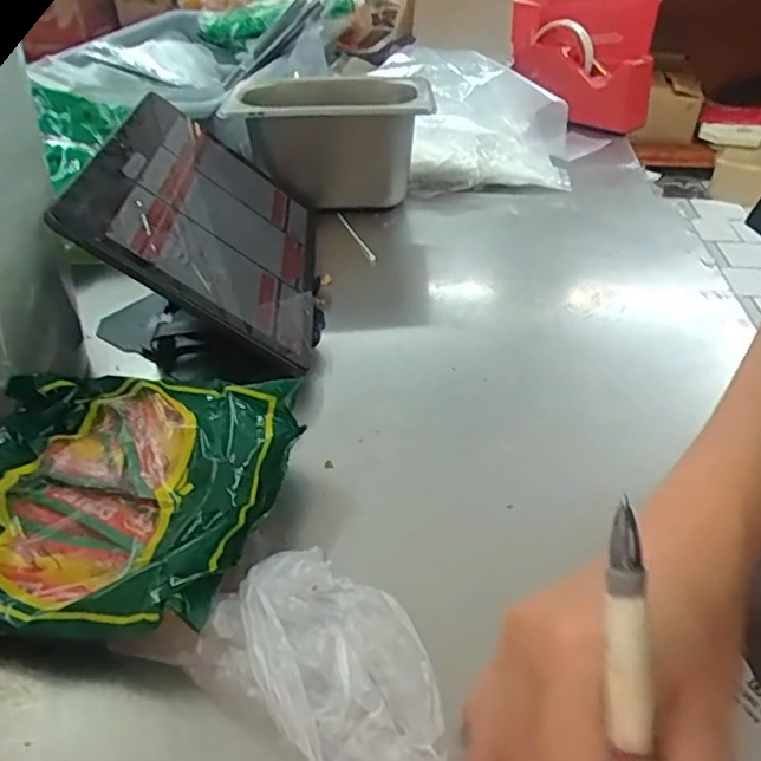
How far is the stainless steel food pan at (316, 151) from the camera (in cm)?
62.3
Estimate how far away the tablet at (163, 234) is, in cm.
47.4
